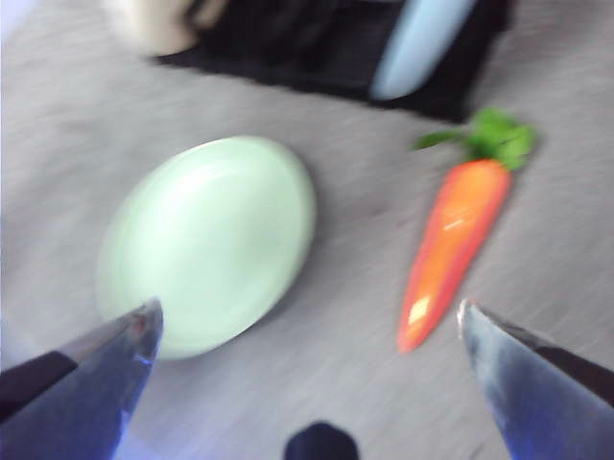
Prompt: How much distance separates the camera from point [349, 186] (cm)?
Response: approximately 38.1 centimeters

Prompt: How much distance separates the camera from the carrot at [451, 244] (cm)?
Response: approximately 29.9 centimeters

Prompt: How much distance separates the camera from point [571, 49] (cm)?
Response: approximately 36.4 centimeters

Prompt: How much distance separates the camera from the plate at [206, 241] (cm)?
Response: approximately 40.5 centimeters

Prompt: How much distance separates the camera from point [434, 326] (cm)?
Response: approximately 30.7 centimeters

